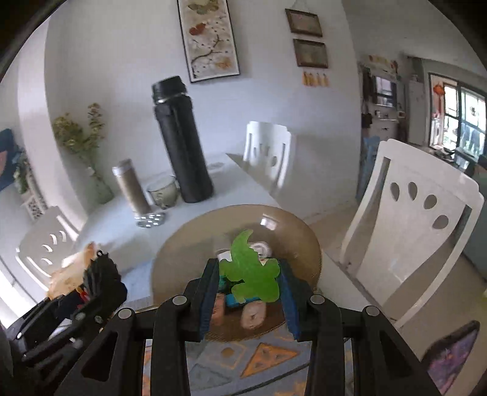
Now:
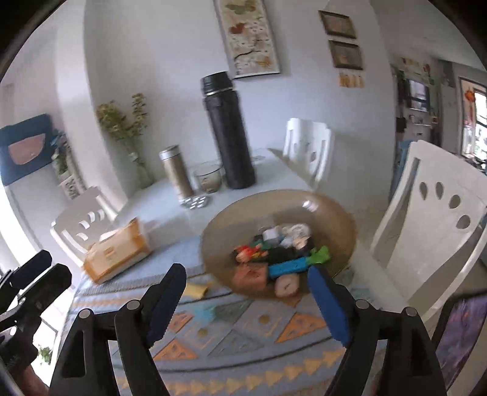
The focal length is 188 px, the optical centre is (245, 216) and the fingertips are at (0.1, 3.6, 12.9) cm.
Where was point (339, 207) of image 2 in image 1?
[301, 222]
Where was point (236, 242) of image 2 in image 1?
[192, 267]
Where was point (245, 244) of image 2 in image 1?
[201, 268]
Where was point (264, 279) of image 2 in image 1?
[222, 313]
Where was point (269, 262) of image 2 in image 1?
[225, 292]
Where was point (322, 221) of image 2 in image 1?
[283, 238]
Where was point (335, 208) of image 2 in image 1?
[297, 223]
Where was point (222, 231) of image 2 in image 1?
[176, 255]
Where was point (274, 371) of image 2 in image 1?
out of view
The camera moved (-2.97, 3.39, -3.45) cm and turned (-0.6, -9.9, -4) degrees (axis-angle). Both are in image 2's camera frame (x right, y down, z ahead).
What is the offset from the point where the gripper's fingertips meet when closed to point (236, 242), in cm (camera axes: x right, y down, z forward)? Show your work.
In image 1: (192, 267)
Lens distortion: too large to triangulate
Estimated depth: about 38.0 cm
Right of the camera = (x - centre x) * depth / focal length = (236 - 245) * 38.0 / 188 = -1.8 cm
Down from the camera = (y - centre y) * depth / focal length = (242 - 216) * 38.0 / 188 = 5.3 cm
From the fingertips = (right, down, depth) - fingertips = (-1.8, 5.3, 38.0) - (0.1, 3.6, 12.9) = (-1.9, 1.7, 25.1) cm
Between the fingers? no
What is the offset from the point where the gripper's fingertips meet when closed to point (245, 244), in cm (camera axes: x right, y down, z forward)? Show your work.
In image 1: (201, 268)
Lens distortion: too large to triangulate
Estimated depth: about 38.7 cm
Right of the camera = (x - centre x) * depth / focal length = (245 - 245) * 38.7 / 188 = 0.0 cm
Down from the camera = (y - centre y) * depth / focal length = (244 - 216) * 38.7 / 188 = 5.8 cm
From the fingertips = (right, down, depth) - fingertips = (0.0, 5.8, 38.7) - (0.1, 3.6, 12.9) = (-0.1, 2.2, 25.8) cm
Between the fingers? no
